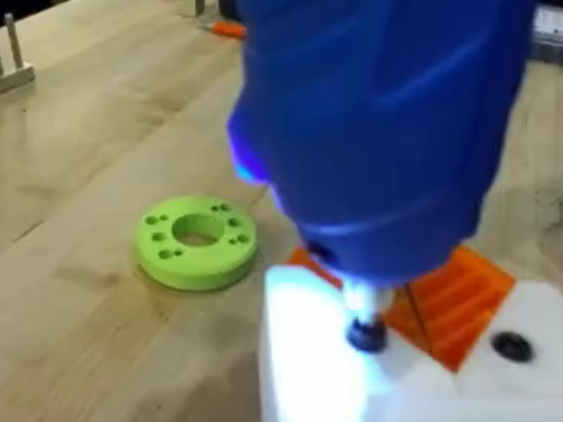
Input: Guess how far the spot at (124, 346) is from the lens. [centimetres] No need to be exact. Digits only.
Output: 34
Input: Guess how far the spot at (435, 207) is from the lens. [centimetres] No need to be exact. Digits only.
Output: 12
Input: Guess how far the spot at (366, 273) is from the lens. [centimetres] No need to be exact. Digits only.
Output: 13
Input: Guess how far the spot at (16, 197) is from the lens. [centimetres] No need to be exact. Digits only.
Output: 45
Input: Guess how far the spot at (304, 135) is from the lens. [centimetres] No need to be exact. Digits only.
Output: 11
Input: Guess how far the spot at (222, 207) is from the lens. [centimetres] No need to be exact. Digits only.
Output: 43
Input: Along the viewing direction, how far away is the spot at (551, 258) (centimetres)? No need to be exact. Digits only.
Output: 46
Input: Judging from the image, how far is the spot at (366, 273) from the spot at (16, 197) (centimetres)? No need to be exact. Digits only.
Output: 39
